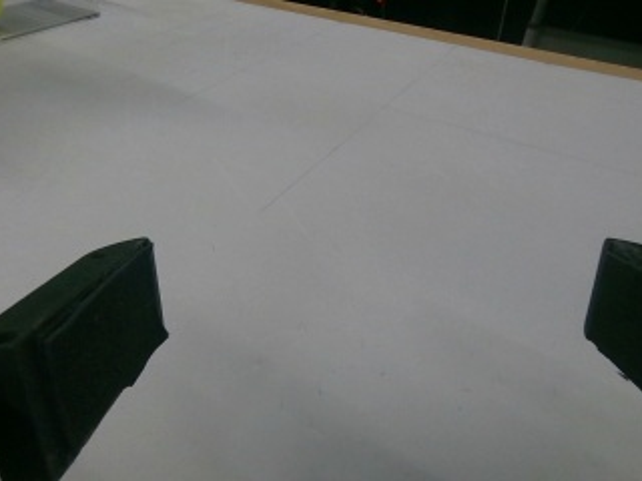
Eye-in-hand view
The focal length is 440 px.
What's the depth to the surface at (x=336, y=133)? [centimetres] 26.3 centimetres
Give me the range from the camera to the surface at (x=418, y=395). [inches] 5.5 inches
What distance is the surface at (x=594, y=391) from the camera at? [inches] 5.5 inches
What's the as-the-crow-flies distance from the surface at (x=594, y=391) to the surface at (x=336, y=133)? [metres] 0.187 metres
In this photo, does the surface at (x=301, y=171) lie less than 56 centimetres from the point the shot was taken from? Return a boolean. true
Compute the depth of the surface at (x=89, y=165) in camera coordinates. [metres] 0.236 metres
